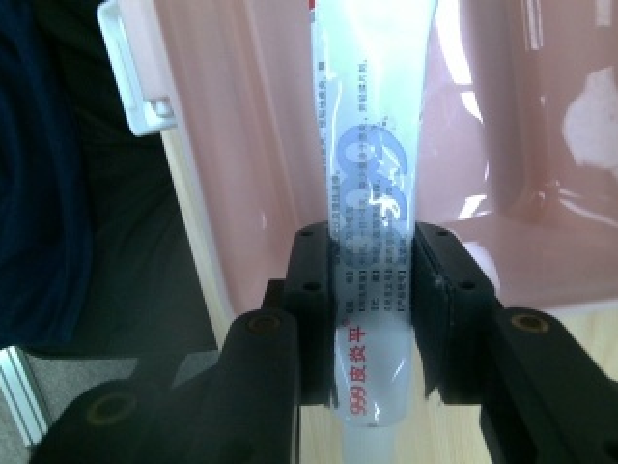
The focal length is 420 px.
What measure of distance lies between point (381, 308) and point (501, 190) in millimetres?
189

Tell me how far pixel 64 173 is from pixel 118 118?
5.8 cm

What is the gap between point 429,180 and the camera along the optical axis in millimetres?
256

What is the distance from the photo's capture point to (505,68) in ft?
0.772

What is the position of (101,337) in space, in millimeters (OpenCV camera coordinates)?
(-182, 93, 379)

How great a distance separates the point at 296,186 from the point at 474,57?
129mm

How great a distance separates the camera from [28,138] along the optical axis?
0.307 metres

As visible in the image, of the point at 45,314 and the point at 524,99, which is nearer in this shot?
the point at 524,99

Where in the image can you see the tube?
[369, 174]

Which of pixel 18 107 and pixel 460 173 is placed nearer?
pixel 460 173

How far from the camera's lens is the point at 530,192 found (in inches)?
9.89

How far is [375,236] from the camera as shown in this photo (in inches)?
3.73

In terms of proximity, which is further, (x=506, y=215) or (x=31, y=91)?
(x=31, y=91)

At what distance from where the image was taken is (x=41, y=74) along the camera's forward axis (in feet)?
1.016

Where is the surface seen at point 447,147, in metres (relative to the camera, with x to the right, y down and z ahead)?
(0.084, -0.051, 0.251)

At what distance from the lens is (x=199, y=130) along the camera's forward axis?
5.38 inches

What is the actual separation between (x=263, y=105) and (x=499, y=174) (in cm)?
15.0

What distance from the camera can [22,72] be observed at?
1.011ft
